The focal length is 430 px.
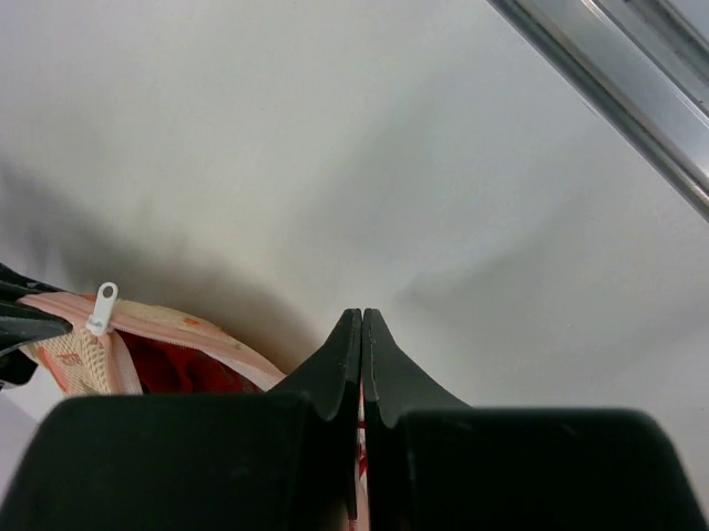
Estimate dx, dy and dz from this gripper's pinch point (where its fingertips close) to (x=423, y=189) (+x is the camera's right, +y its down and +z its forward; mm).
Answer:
(21, -53, 9)

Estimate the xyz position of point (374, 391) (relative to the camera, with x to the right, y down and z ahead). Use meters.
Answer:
(0.002, 0.020, 0.083)

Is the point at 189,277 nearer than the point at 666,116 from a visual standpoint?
No

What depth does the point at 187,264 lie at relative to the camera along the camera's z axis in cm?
24.3

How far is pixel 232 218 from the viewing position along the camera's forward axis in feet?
0.682

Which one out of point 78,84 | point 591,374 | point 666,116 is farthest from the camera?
point 78,84

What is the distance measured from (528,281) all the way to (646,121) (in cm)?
6.3

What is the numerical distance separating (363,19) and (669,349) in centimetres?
15.0

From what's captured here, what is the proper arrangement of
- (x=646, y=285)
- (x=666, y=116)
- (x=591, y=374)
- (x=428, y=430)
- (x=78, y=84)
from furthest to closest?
(x=78, y=84) > (x=591, y=374) > (x=646, y=285) > (x=666, y=116) > (x=428, y=430)

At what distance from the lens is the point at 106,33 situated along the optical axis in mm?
178

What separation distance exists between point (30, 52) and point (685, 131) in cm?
27.0

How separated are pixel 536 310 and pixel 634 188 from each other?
0.055 meters

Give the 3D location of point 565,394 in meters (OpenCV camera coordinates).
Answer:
(0.083, 0.045, 0.181)

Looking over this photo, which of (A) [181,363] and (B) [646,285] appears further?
(A) [181,363]

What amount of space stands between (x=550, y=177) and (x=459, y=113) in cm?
3.5

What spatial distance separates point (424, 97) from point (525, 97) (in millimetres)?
31

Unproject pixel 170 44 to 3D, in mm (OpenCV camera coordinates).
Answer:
(-76, -95, 168)

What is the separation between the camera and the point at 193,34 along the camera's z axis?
0.530 ft

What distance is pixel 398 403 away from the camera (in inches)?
3.01

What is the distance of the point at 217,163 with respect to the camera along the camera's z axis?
0.192 metres

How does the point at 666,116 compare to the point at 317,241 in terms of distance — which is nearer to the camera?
the point at 666,116

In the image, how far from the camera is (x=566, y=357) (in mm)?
172

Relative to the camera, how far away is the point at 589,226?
0.460 feet

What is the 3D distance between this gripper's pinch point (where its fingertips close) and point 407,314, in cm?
4.8

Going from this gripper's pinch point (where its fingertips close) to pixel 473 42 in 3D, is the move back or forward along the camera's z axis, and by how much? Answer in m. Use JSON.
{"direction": "back", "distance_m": 0.024}

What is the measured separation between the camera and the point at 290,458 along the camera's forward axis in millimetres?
35

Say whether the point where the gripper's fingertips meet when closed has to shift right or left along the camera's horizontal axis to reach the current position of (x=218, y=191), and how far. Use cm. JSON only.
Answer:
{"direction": "left", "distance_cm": 6.7}
